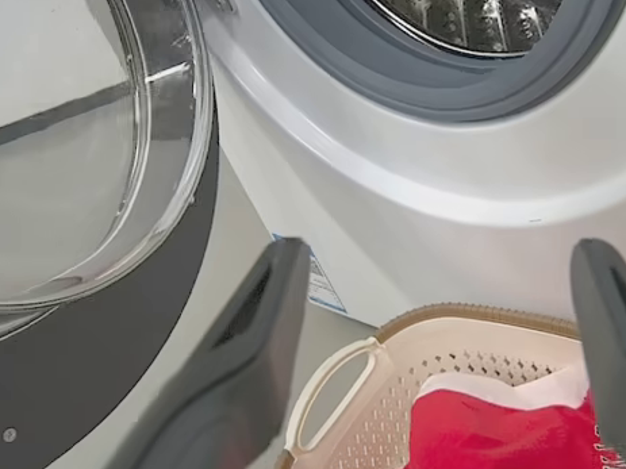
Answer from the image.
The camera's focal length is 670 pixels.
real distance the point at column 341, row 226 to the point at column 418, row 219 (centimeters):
11.2
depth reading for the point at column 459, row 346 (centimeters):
55.0
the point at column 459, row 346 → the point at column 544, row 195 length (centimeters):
16.7
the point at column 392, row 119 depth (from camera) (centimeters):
50.7
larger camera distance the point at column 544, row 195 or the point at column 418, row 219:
point at column 418, row 219
